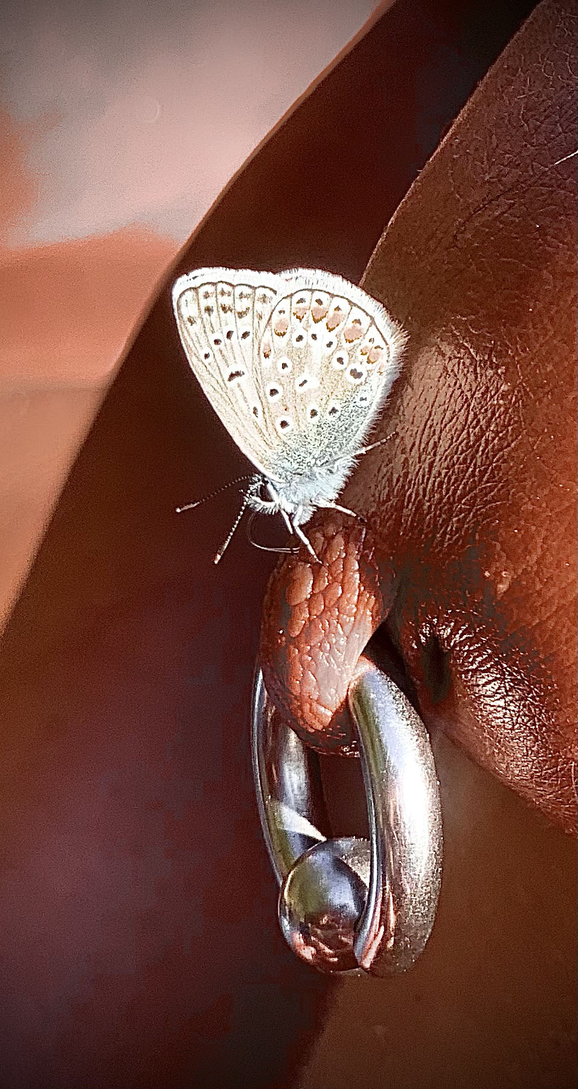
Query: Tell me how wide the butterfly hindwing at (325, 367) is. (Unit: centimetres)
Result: 0.9
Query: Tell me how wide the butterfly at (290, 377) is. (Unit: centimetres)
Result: 1.3
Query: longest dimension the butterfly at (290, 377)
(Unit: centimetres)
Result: 1.9
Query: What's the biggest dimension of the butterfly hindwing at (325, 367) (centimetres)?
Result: 1.2
